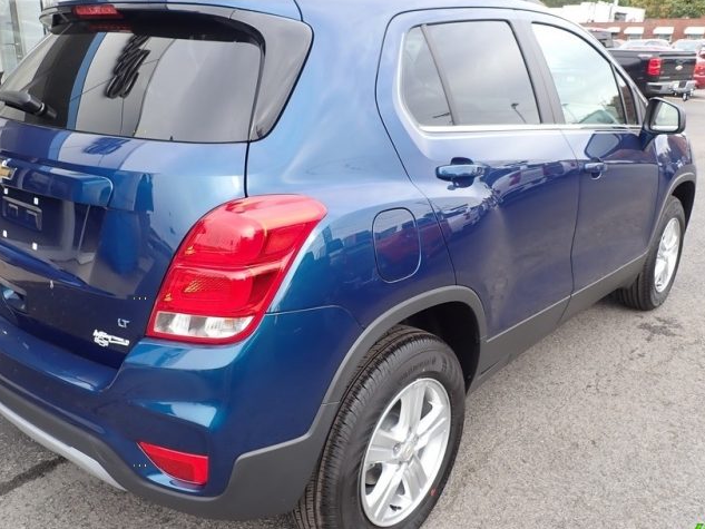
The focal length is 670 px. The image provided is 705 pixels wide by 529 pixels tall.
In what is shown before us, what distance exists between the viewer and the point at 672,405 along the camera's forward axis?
10.8 feet

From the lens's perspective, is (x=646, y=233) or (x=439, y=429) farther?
(x=646, y=233)

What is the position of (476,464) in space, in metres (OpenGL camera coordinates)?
(0.52, -0.84, -2.81)

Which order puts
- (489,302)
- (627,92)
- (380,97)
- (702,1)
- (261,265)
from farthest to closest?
(702,1), (627,92), (489,302), (380,97), (261,265)

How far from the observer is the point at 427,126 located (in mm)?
2245

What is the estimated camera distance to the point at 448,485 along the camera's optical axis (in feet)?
8.84

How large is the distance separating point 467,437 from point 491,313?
739 millimetres

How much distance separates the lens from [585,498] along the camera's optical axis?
2.61 metres

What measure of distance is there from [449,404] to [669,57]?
1557 cm

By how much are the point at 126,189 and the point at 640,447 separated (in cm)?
243

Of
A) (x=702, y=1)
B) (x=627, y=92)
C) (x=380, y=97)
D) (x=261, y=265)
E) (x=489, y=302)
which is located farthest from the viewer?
(x=702, y=1)

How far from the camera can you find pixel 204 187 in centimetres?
170

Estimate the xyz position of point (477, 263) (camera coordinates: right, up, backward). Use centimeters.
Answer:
(44, 0, -236)

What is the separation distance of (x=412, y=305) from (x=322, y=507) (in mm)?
667

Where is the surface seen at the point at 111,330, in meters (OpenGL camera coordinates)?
(-0.65, -0.18, -1.82)

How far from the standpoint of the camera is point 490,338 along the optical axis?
2.60 m

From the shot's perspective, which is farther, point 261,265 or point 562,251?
point 562,251

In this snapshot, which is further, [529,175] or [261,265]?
[529,175]

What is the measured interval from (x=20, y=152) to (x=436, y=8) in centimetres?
150

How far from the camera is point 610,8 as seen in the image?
202 ft

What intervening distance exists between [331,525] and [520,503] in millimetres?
875

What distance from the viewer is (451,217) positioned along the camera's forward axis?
2207 millimetres

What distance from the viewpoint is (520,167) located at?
2.56 m
